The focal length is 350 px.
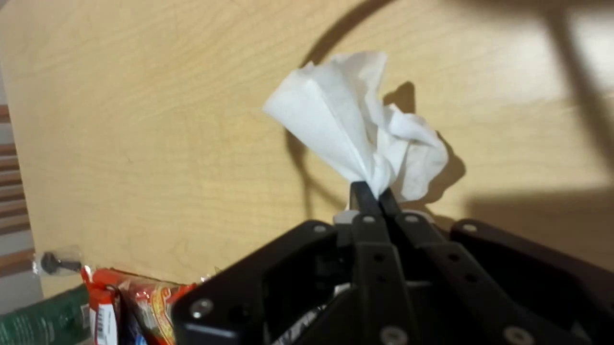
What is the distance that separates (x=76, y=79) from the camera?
1.383 feet

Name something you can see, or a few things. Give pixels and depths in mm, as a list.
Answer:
- table (168, 157): 330 mm
- white cloth (326, 112): 154 mm

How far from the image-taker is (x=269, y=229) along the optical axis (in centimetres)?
26.6

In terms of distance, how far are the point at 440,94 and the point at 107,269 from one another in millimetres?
427

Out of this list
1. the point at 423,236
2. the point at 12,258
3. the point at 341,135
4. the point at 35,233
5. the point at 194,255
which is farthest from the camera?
the point at 12,258

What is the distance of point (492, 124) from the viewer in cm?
16.9

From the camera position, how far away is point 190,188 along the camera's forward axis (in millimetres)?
316

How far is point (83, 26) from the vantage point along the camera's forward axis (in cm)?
39.2

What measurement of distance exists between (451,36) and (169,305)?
0.995 feet

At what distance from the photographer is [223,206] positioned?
0.293 meters

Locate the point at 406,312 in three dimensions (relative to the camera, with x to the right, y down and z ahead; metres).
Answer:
(0.021, 0.030, 0.075)

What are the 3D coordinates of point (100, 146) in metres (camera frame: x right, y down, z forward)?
(-0.242, -0.032, 0.408)

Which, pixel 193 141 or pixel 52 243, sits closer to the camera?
pixel 193 141

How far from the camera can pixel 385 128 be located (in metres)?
0.157

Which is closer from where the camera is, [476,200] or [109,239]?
[476,200]

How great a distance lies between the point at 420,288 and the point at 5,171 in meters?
1.364

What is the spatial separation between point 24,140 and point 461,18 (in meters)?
0.655

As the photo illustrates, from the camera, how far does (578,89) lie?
149 millimetres
